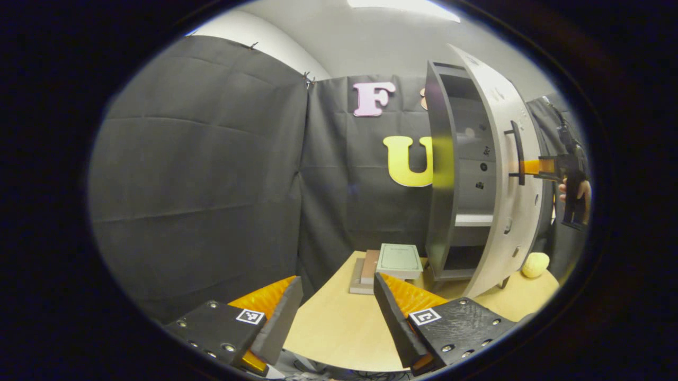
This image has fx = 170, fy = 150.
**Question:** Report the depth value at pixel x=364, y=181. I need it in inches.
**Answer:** 37.8 in.

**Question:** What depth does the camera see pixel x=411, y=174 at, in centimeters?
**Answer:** 86.9 cm.

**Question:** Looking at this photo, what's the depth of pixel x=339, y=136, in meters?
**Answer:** 1.014 m.

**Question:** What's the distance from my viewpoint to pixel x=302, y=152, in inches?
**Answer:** 41.2 in.

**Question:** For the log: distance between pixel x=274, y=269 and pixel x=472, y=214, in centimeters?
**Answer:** 101.6 cm.

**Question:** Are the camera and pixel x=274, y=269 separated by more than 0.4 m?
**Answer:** Yes.

